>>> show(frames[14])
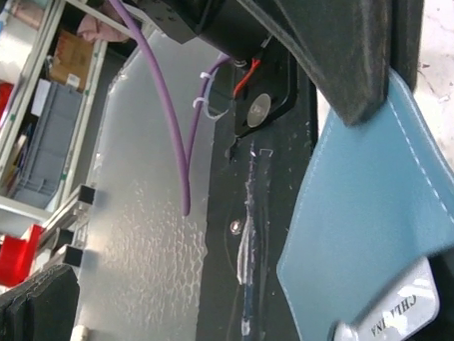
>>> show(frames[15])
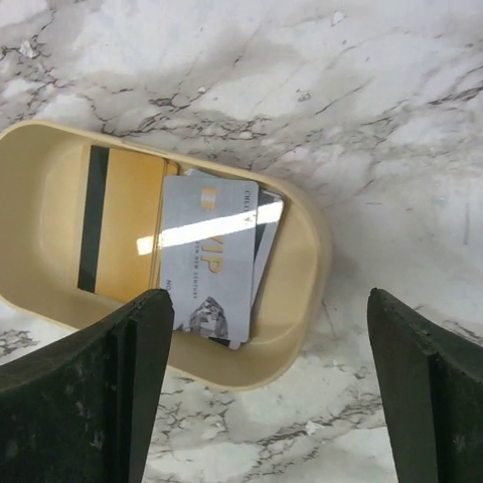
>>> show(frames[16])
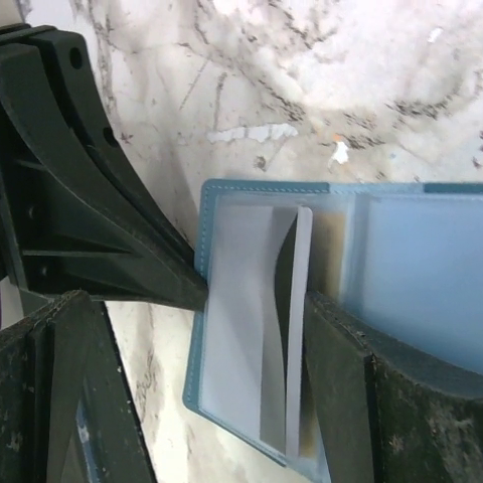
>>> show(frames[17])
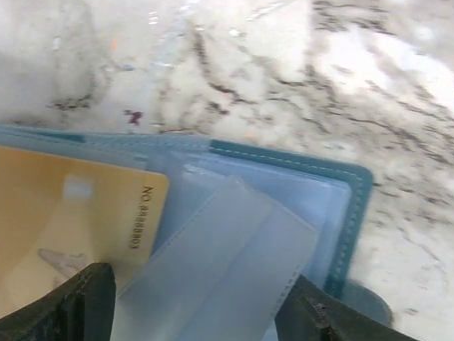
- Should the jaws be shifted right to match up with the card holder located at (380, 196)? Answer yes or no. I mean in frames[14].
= Yes.
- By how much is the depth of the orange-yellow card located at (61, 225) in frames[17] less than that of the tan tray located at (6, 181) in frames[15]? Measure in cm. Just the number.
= 10.9
